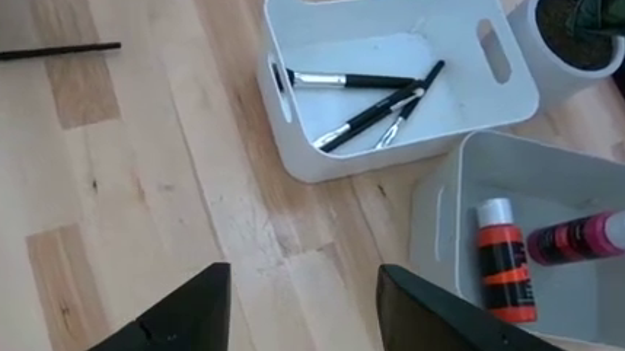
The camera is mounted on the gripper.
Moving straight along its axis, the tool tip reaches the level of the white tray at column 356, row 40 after 36.3 centimeters.
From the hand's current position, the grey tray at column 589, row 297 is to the right.
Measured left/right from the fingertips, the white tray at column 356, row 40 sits 7.6 centimeters right.
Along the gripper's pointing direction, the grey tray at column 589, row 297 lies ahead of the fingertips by 26.1 centimeters.
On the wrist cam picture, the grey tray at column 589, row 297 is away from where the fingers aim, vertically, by 16.7 centimeters down.
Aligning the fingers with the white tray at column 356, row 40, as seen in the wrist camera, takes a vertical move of 4.3 centimeters up.
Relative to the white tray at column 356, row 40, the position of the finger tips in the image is lower.
